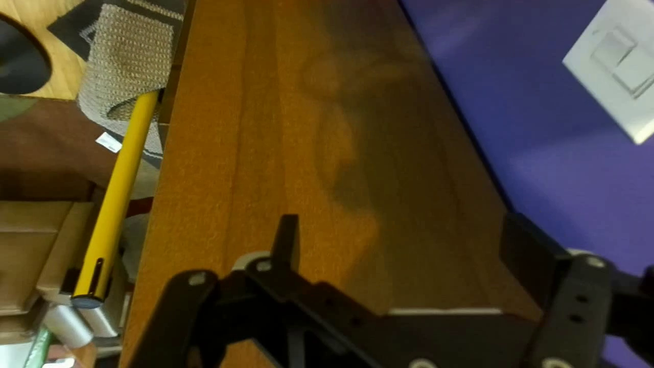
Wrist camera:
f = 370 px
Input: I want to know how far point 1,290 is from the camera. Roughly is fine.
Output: Approx. 1447 mm
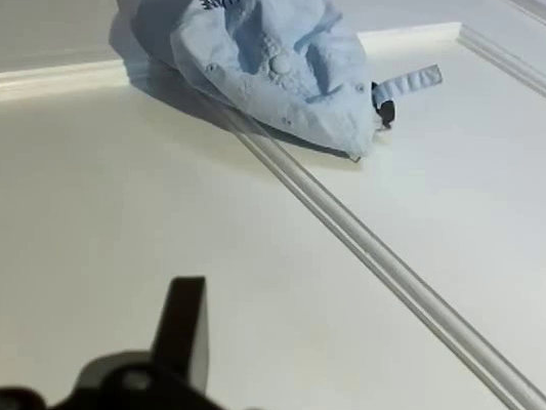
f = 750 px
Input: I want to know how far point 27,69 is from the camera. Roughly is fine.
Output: Approx. 592 mm
